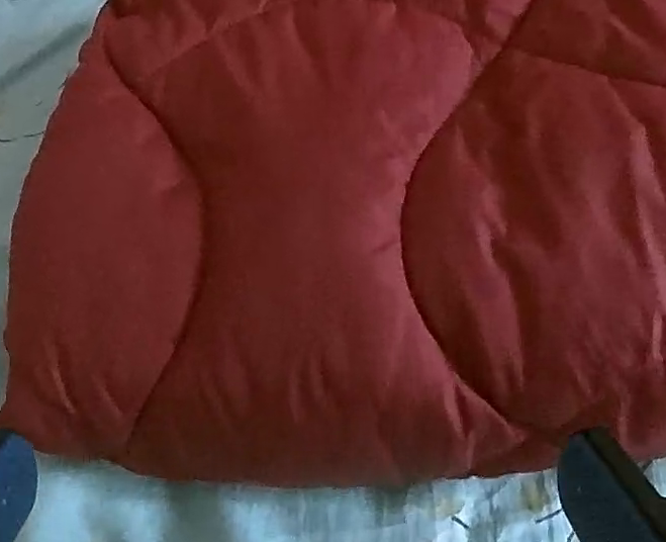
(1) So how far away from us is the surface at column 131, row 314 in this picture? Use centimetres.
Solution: Roughly 18.7 cm.
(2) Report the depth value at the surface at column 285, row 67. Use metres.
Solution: Roughly 0.214 m.
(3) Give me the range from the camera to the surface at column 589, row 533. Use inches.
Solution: Roughly 3.7 in.
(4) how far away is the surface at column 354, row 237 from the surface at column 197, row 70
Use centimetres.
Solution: Roughly 9.9 cm.
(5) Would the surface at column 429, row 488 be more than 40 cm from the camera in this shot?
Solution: No.
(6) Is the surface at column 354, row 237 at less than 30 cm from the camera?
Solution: Yes.
